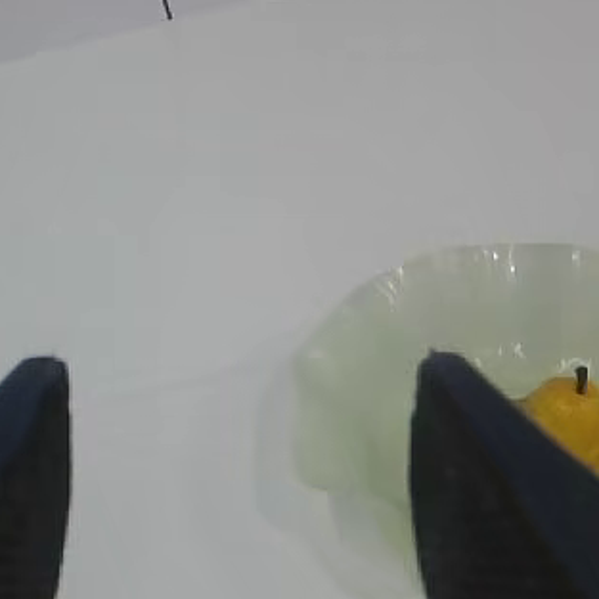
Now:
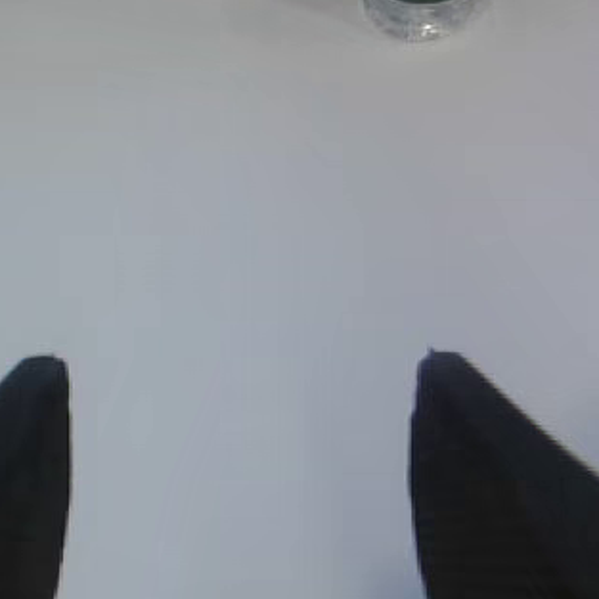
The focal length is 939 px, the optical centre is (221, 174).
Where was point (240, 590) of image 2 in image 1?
out of view
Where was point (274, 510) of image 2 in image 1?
out of view
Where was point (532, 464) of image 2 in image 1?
on the gripper
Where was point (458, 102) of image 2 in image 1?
out of view
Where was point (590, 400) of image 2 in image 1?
out of view
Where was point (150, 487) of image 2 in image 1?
out of view
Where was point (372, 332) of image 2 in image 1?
out of view
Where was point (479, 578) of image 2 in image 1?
on the gripper
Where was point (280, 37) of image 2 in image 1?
out of view
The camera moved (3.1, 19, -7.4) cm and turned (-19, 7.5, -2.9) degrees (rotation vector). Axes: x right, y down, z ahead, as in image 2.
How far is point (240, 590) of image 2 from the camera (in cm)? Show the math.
Same point in image 1: out of view, so can't triangulate
Depth by eye ≈ 32.3 cm
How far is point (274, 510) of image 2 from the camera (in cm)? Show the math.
Same point in image 1: out of view, so can't triangulate
Depth by eye ≈ 33.8 cm
